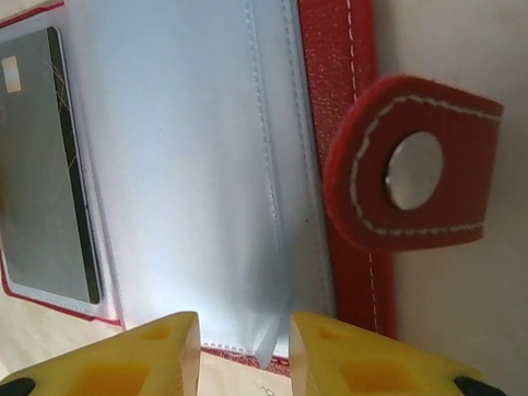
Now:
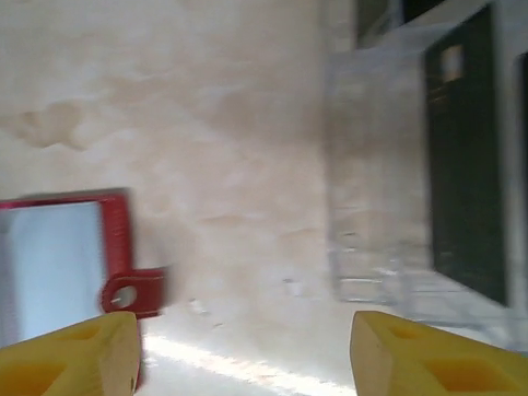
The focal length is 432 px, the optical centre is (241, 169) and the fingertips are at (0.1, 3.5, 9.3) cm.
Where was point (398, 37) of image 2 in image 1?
out of view
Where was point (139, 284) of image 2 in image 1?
[447, 133]
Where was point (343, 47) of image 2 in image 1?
out of view
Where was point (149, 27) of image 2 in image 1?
out of view
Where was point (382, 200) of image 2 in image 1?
out of view
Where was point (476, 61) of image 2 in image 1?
out of view
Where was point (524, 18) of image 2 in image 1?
out of view
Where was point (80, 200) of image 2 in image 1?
out of view
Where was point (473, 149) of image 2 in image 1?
out of view
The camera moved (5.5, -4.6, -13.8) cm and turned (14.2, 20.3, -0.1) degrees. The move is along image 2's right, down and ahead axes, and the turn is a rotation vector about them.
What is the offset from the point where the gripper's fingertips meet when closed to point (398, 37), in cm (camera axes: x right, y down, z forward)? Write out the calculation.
Same point in image 1: out of view, so can't triangulate
Depth by eye ≈ 17.6 cm
Right of the camera = (x − centre x) × depth / focal length = (398 − 241) × 17.6 / 432 = 6.4 cm
Down from the camera = (y − centre y) × depth / focal length = (37 − 169) × 17.6 / 432 = -5.4 cm
From the fingertips = (right, down, depth) − fingertips = (6.4, -5.4, 17.6) − (0.1, 3.5, 9.3) = (6.3, -8.9, 8.3) cm
Between the fingers? no
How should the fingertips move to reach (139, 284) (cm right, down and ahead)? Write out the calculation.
Same point in image 1: (447, 133)
Lens distortion: small
With the camera's turn undone = (447, 133) rotated by (-14.2, -20.3, 0.1) degrees = (281, 240)
Disparity in x = 281 − 139 = 142 px
Pixels from centre = 281 − 241 = 40 px
Depth = (focal length × move right − pixels from centre × move ahead) / disparity = (432 × 5.5 − 40 × (-13.8)) / 142 = (2376 − (-552)) / 142 = 2928 / 142 = 20.6 cm
Right of the camera = (x − centre x) × depth / focal length = (139 − 241) × 20.6 / 432 = -4.9 cm
Down from the camera = (y − centre y) × depth / focal length = (284 − 169) × 20.6 / 432 = 5.5 cm
From the fingertips = (right, down, depth) − fingertips = (-4.9, 5.5, 20.6) − (0.1, 3.5, 9.3) = (-5.0, 2.0, 11.3) cm
Between the fingers? no
